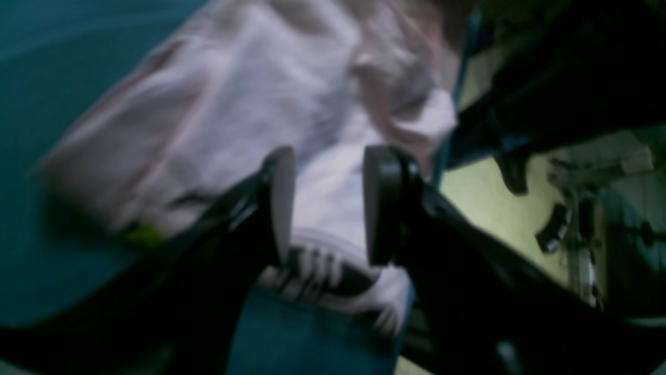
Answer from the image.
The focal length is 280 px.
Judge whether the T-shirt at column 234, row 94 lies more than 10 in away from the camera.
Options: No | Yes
No
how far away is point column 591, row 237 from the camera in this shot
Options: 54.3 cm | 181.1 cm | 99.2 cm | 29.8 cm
181.1 cm
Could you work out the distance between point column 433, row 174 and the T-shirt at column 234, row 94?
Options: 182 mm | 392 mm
182 mm
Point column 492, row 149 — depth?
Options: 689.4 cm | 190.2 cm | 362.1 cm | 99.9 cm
99.9 cm
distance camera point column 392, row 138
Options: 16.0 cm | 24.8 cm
24.8 cm
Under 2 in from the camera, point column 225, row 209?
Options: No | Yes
No
